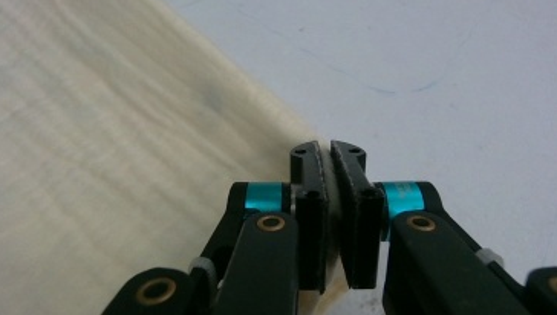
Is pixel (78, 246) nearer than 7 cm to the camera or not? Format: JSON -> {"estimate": false}
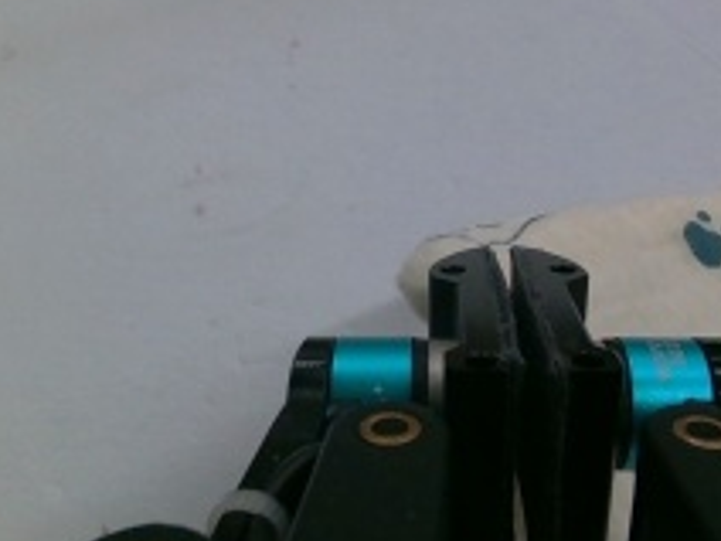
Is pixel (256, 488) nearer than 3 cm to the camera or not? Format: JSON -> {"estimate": false}
